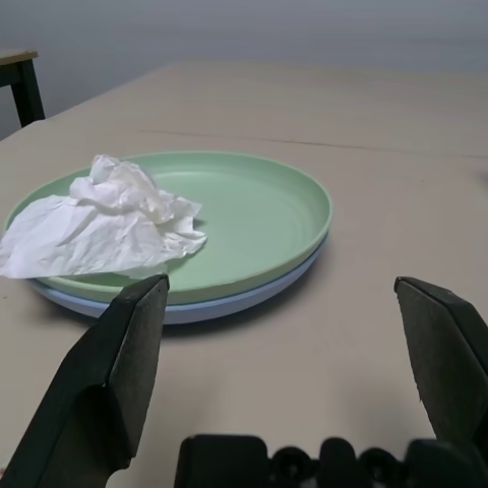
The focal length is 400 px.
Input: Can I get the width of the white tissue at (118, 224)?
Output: Roughly 9.6 cm.
